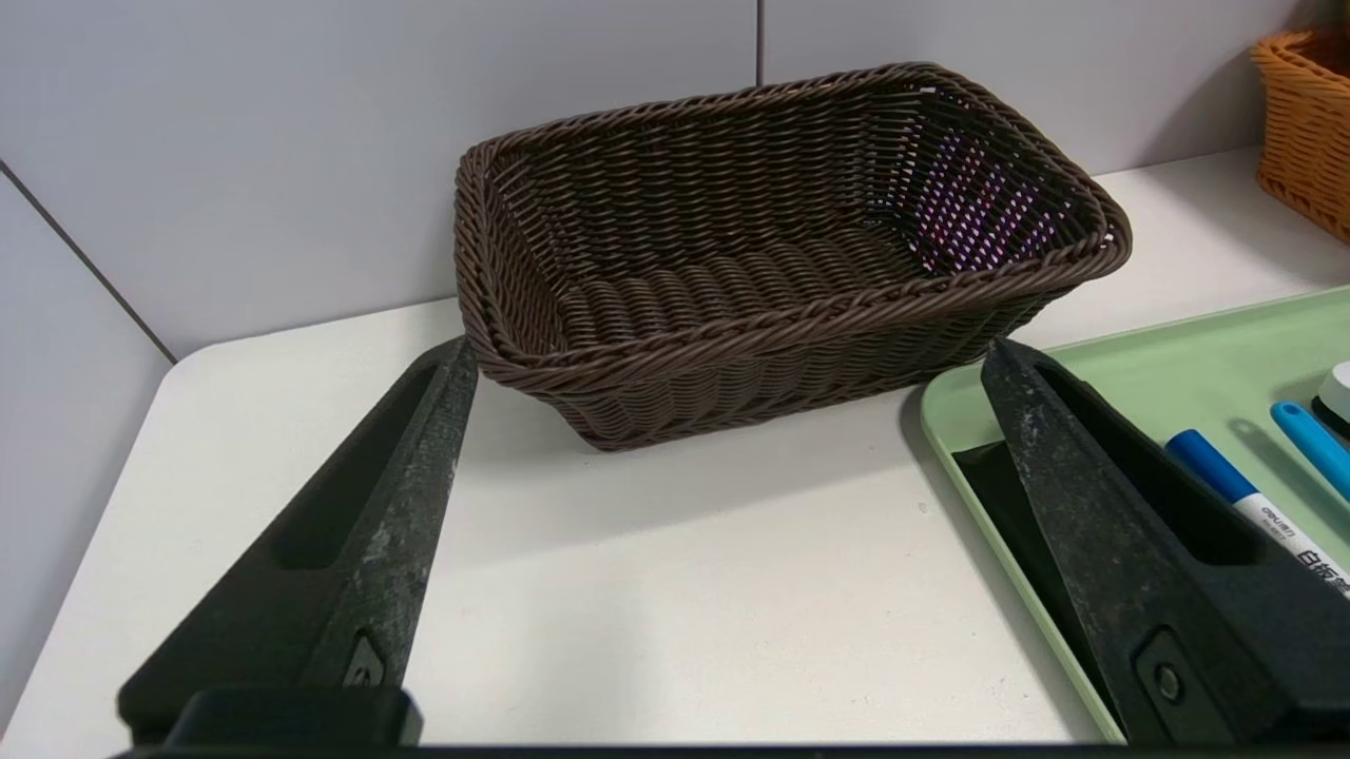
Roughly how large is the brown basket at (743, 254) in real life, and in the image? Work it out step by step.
Physical span: about 29.4 cm
Opposite edges: (463, 311), (1092, 182)
Span in pixels = sqrt((1092 - 463)^2 + (311 - 182)^2) = 642 px
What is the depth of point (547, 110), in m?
0.385
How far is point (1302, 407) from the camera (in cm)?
31.6
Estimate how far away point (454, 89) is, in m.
0.367
